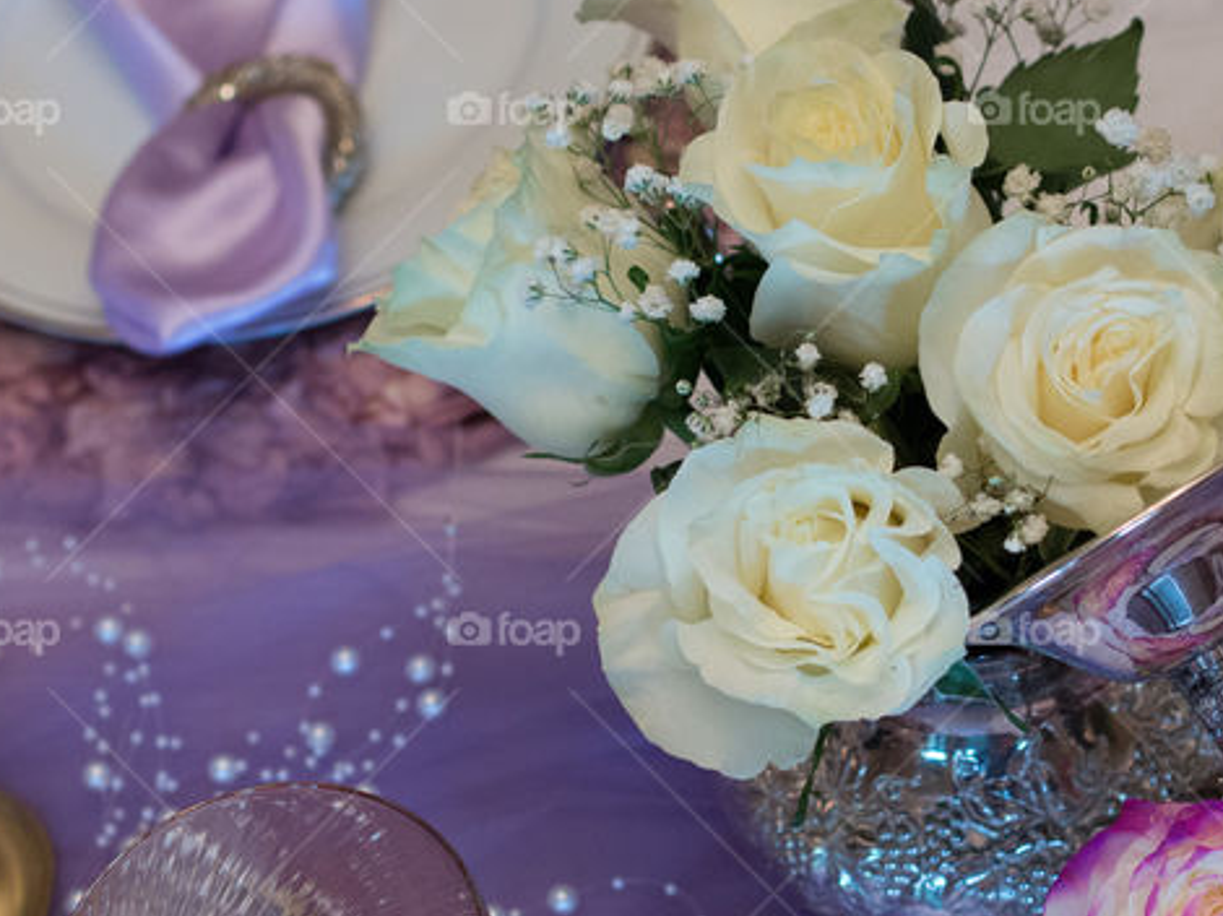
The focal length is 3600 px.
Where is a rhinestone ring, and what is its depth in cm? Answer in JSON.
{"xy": [297, 84], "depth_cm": 98.4}
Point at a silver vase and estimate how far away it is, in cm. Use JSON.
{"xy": [1052, 727], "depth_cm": 77.9}
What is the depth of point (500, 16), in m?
0.984
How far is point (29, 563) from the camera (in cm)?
94.2
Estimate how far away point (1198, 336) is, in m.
0.677
